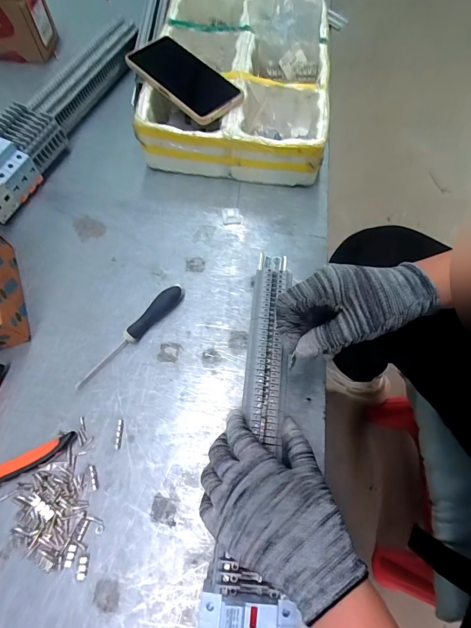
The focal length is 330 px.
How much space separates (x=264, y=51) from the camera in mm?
478

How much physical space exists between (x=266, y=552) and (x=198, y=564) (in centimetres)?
10.6

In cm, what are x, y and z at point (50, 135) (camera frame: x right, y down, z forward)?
(-25.0, -24.2, 47.3)

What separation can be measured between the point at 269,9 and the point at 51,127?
1.125ft

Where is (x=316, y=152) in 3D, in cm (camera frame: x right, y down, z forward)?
(10.6, -21.0, 43.2)

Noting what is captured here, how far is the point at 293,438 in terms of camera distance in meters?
0.305

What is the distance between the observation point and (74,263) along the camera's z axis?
0.440m

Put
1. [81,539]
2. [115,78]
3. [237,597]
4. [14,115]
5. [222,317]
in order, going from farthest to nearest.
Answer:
[115,78] → [14,115] → [222,317] → [81,539] → [237,597]

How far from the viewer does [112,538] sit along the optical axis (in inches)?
12.69

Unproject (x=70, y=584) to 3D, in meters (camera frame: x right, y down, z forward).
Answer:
(-0.148, 0.244, 0.305)

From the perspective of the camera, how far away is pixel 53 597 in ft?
0.989

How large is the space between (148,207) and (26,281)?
0.594 feet

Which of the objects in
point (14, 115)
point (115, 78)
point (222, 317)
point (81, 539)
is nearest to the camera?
point (81, 539)

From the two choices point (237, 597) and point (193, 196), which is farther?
point (193, 196)

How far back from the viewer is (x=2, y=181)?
1.427 ft

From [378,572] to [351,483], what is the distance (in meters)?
0.165

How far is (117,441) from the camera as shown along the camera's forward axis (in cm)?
35.5

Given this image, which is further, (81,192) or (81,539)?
(81,192)

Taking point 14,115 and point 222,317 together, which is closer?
point 222,317

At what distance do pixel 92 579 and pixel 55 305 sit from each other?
0.292 metres

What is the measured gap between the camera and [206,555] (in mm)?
317

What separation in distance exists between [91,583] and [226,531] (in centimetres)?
15.3

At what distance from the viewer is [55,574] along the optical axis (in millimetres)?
308
